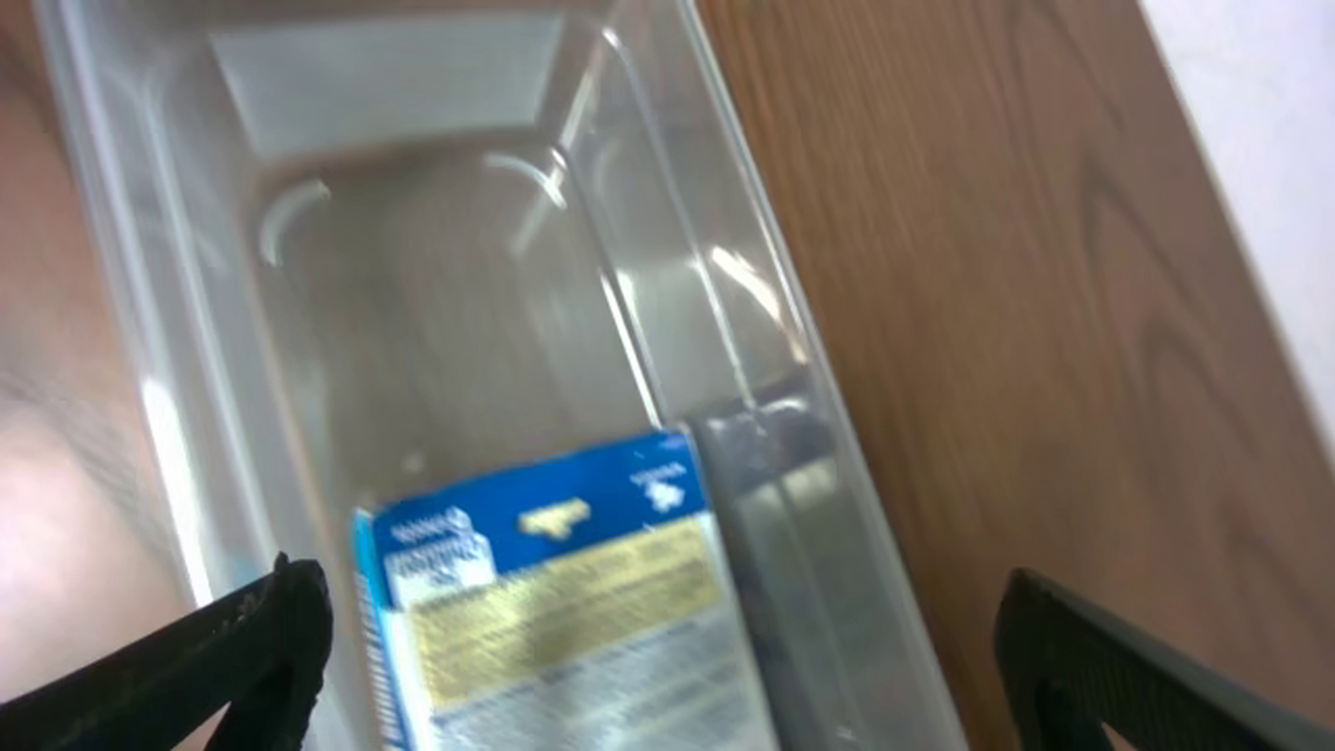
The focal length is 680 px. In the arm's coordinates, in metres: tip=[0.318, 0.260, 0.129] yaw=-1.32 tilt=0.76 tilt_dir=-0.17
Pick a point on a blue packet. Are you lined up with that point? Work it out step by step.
Blue packet: at (553, 616)
Going straight down, the gripper lands at: (525, 584)
Offset right in the image ≈ 0.008 m
Offset up in the image ≈ -0.008 m
Image right, in the arm's axes = (cos(yaw), sin(yaw)) = (cos(-1.32), sin(-1.32)) = (0.248, -0.969)
Image up, in the arm's axes = (-sin(yaw), cos(yaw)) = (0.969, 0.248)
Move = offset right × image right + offset up × image up = 0.008 × (0.248, -0.969) + (-0.008) × (0.969, 0.248) = (-0.006, -0.010) m
Target = tip + move = (0.318, 0.260) + (-0.006, -0.010) = (0.312, 0.250) m
Distance to move = √((-0.006)² + (-0.010)²) = 0.012 m
Lined up (within 0.02 m)? 0.012 < 0.02, so yes
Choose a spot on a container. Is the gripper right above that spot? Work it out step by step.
Container: at (439, 232)
Going straight down, the gripper lands at: (525, 584)
Offset right in the image ≈ -0.032 m
Offset up in the image ≈ 0.114 m
Image right, in the arm's axes = (cos(yaw), sin(yaw)) = (cos(-1.32), sin(-1.32)) = (0.248, -0.969)
Image up, in the arm's axes = (-sin(yaw), cos(yaw)) = (0.969, 0.248)
Move = offset right × image right + offset up × image up = -0.032 × (0.248, -0.969) + 0.114 × (0.969, 0.248) = (0.103, 0.059) m
Target = tip + move = (0.318, 0.260) + (0.103, 0.059) = (0.421, 0.319) m
Distance to move = √(0.103² + 0.059²) = 0.119 m
Lined up (within 0.02 m)? 0.119 ≥ 0.02, so no
